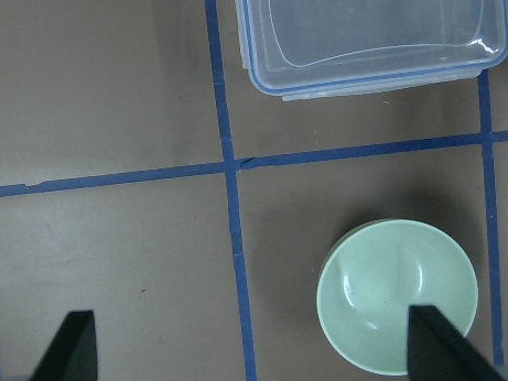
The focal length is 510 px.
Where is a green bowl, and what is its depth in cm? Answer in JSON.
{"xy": [390, 265], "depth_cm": 47.6}
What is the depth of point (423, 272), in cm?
47.1
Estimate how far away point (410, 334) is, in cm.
14.3
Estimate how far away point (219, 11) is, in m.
0.462
